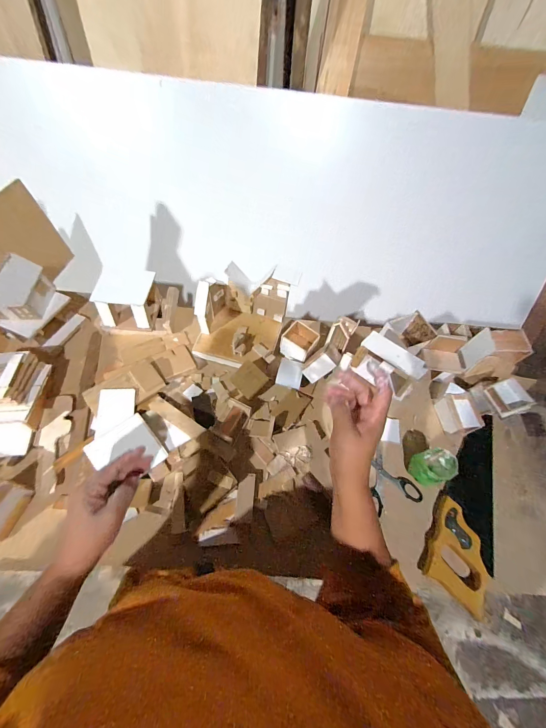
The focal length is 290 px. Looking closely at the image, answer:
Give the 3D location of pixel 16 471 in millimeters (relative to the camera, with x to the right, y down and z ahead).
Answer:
(-446, 187, 512)

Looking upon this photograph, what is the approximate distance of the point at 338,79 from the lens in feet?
2.68

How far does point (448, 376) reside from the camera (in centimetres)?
67.5

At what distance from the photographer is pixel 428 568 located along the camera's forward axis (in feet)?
1.59

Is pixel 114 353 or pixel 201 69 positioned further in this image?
pixel 201 69

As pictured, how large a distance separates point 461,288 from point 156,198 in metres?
1.10

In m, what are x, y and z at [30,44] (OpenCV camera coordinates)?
(-0.611, -0.803, 0.739)

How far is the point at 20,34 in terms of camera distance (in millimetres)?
724

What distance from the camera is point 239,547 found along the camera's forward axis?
1.538ft

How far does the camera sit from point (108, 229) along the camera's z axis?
93.9 centimetres

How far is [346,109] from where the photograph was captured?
2.714 ft

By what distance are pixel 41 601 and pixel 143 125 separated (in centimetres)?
104.0

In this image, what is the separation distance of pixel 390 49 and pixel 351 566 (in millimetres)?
1244

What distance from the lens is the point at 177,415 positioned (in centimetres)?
56.5

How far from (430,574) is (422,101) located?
4.025ft

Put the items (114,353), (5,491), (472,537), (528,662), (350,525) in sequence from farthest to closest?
(528,662) > (114,353) > (472,537) > (5,491) > (350,525)

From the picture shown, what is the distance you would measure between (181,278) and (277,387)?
0.62 m

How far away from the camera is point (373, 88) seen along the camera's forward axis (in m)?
0.86

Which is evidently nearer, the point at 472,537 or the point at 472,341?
the point at 472,537

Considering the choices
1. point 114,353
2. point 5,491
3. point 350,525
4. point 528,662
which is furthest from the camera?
point 528,662

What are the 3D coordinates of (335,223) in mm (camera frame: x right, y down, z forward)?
(206, -468, 978)

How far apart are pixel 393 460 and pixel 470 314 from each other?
2.728ft

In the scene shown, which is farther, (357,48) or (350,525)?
(357,48)
